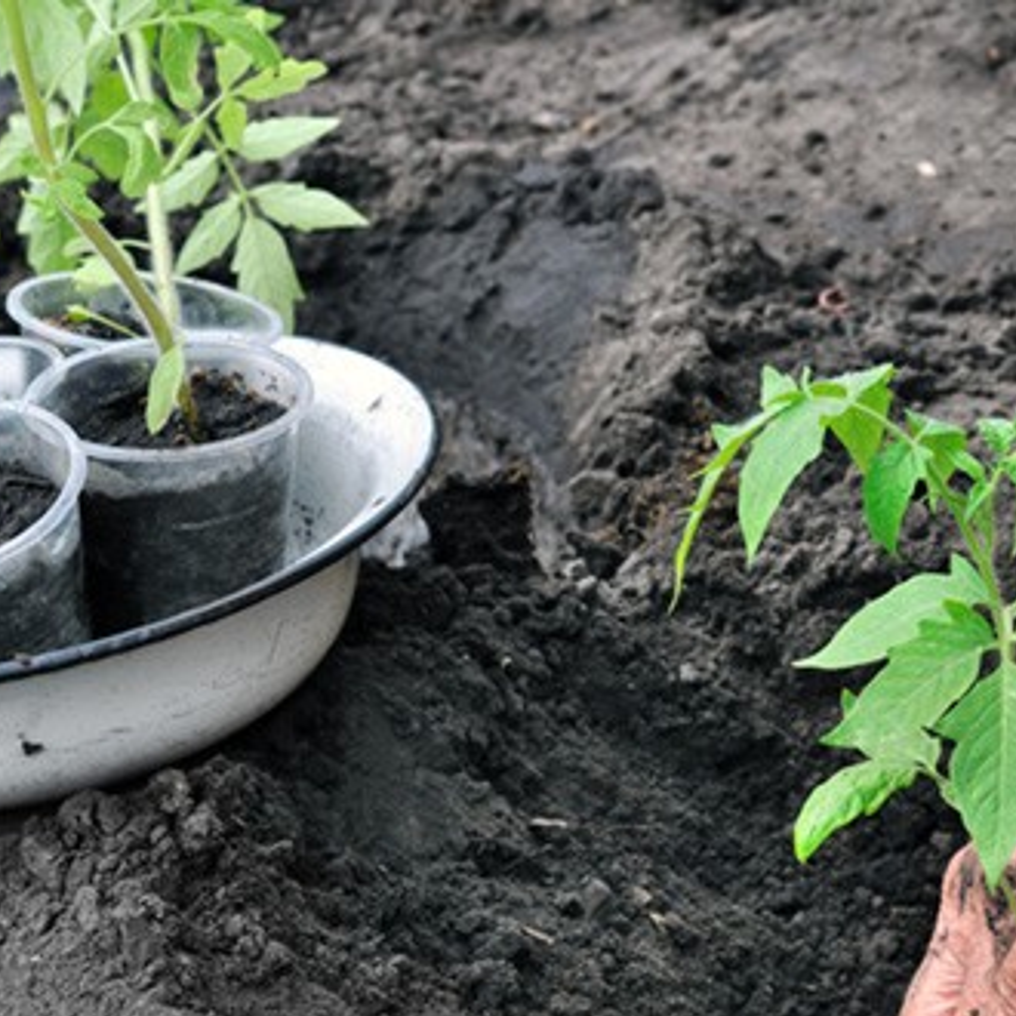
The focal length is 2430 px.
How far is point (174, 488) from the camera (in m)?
2.496
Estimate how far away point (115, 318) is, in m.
2.781
